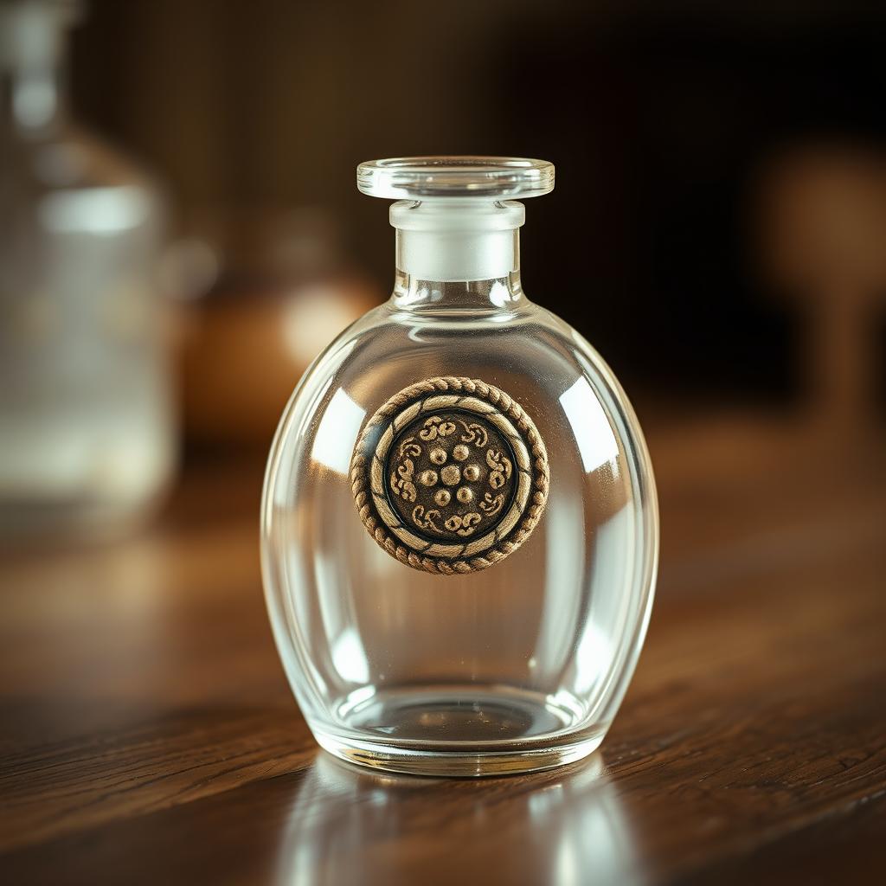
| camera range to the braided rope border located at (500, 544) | 19.8 inches |
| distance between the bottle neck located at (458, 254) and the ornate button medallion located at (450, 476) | 2.1 inches |
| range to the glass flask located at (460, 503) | 19.7 inches |
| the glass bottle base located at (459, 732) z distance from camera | 20.3 inches |
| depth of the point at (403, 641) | 20.2 inches |
